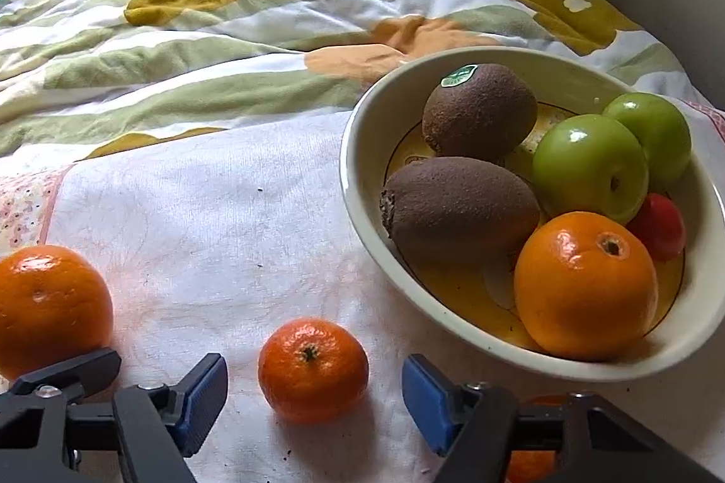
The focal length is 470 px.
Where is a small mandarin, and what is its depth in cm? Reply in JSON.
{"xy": [312, 369], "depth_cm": 15.2}
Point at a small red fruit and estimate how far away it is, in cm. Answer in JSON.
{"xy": [664, 228], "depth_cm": 16.9}
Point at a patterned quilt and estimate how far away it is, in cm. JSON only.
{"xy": [179, 36], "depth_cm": 66.4}
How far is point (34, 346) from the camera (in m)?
0.15
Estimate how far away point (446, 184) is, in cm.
17.7
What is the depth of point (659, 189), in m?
0.18
